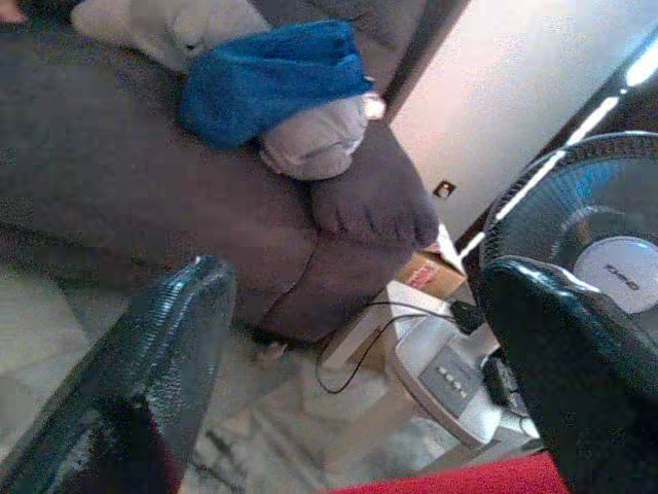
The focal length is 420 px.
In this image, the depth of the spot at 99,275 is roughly 84 centimetres.
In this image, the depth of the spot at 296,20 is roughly 106 centimetres.
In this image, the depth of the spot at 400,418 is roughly 80 centimetres.
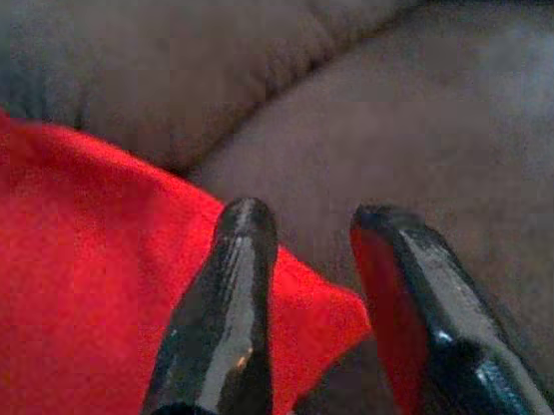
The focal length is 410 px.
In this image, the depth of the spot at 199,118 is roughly 30 centimetres.
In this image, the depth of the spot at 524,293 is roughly 22 centimetres.
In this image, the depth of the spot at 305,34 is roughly 36 centimetres.
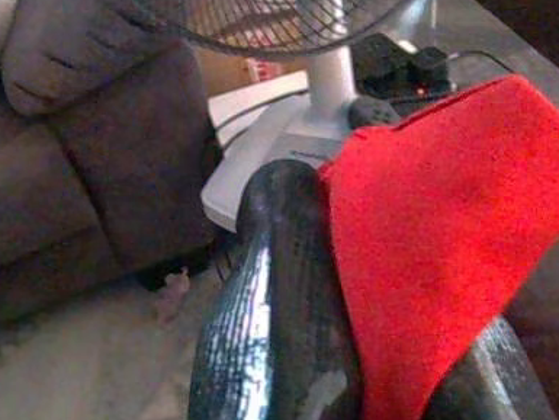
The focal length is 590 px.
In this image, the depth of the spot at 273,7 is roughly 46 centimetres.
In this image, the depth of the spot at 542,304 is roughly 31 centimetres.
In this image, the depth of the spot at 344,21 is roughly 45 centimetres.
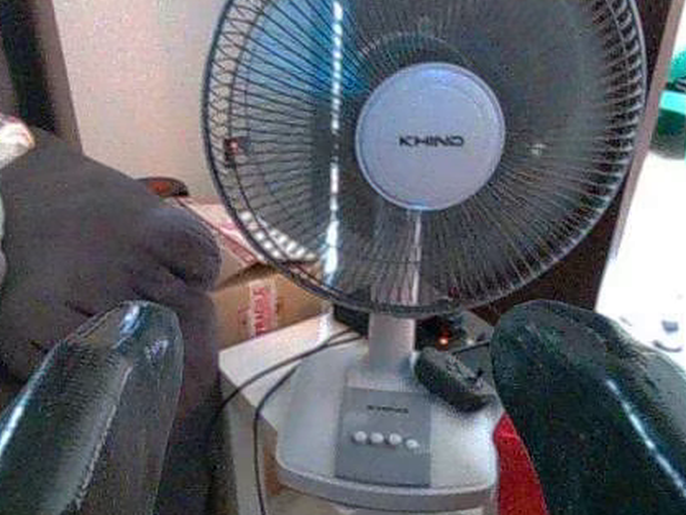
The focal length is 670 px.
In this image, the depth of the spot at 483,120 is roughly 47 centimetres.
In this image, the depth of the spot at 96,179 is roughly 87 centimetres.
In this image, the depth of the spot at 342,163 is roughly 53 centimetres.
